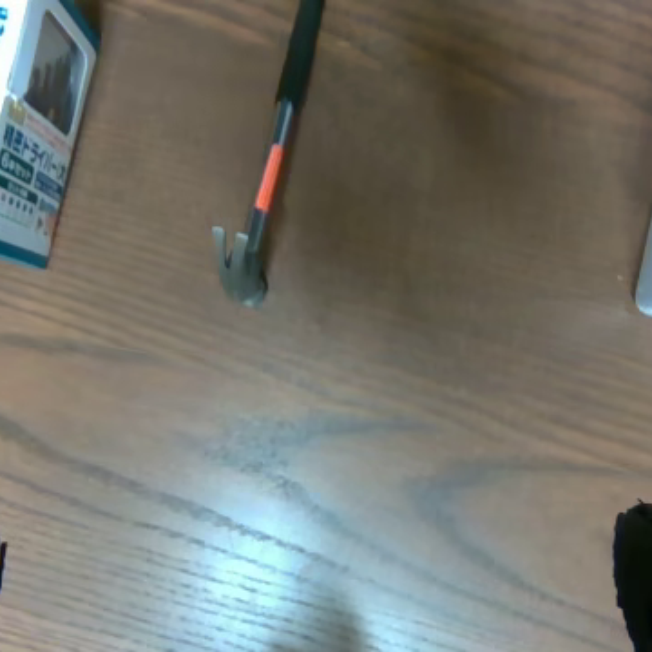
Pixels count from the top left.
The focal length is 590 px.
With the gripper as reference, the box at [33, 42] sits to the left.
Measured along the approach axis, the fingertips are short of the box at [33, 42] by 21.9 centimetres.
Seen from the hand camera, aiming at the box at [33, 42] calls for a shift up.
